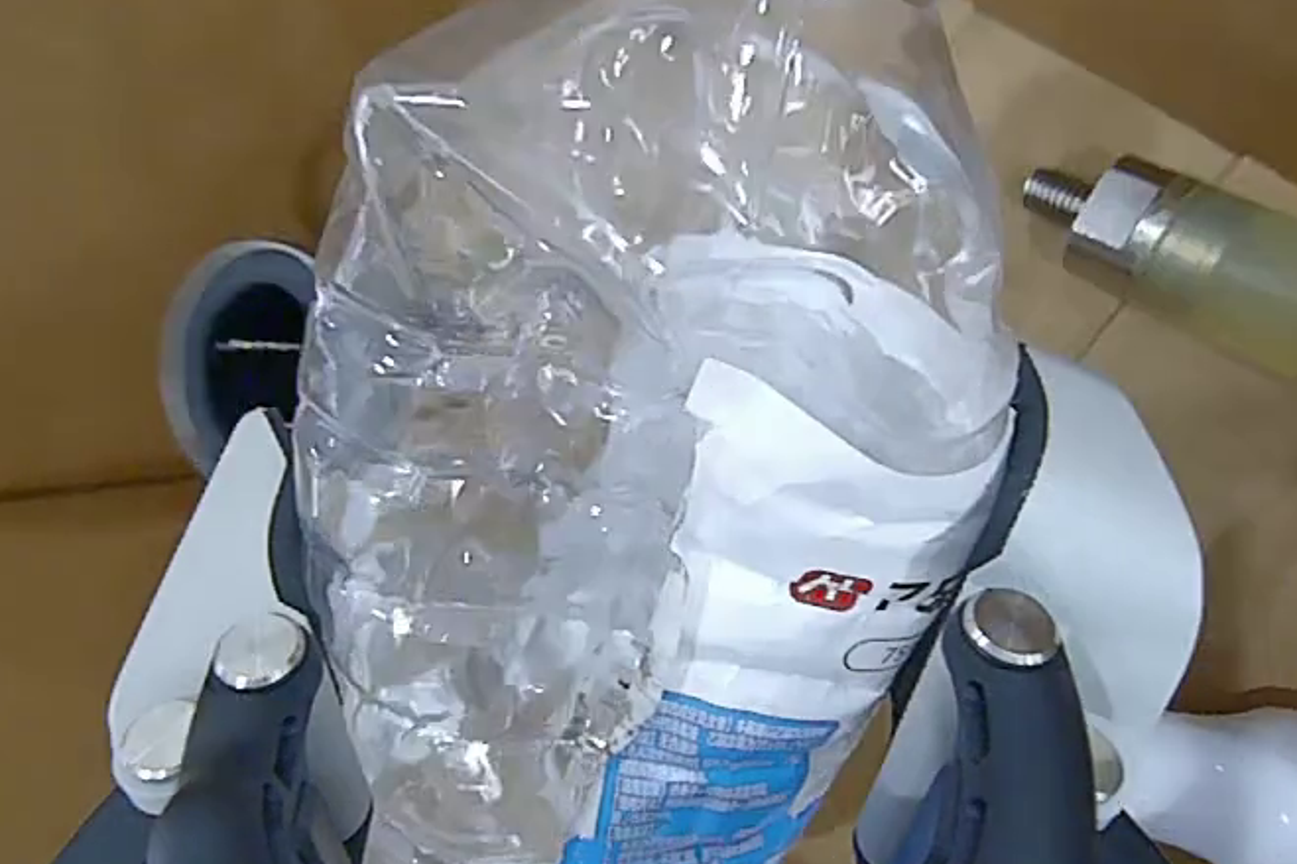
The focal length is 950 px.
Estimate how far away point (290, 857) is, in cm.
7.2
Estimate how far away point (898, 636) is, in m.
0.09
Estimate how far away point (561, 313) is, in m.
0.09
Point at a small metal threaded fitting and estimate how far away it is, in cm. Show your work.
Position in the image: (1197, 254)
Endpoints: (1168, 319), (1219, 185)
Span in the image = √((1219 − 1168)² + (319 − 185)²) = 143 px
Real span ≈ 2.6 cm
Depth = focal length × real span / span in the image = 950 × 2.6 / 143 = 17.3 cm
